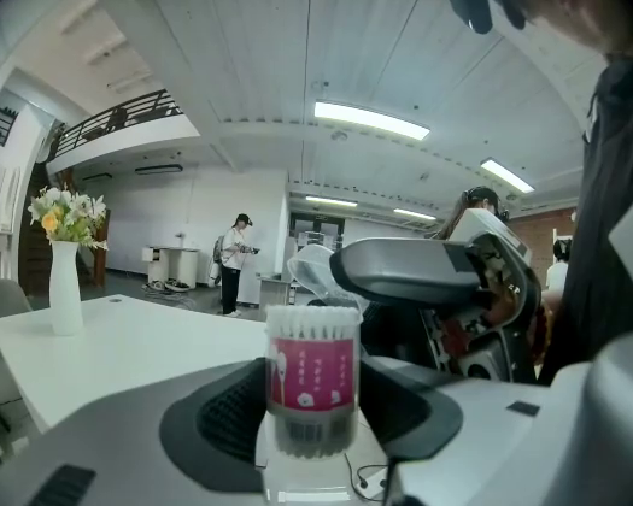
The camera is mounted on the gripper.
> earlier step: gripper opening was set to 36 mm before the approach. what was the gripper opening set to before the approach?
it was set to 36 mm.
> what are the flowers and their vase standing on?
a white table
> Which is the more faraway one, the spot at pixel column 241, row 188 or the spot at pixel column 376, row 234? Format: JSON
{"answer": "spot at pixel column 376, row 234"}
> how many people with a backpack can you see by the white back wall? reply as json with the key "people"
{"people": 1}
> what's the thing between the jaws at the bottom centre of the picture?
a clear container of cotton swabs
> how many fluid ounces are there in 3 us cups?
there are 24 us fluid ounces in 3 us cups.
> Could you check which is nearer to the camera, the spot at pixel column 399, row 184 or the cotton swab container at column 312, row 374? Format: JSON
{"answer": "cotton swab container at column 312, row 374"}
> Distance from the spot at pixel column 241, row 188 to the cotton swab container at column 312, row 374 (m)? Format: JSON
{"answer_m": 3.84}
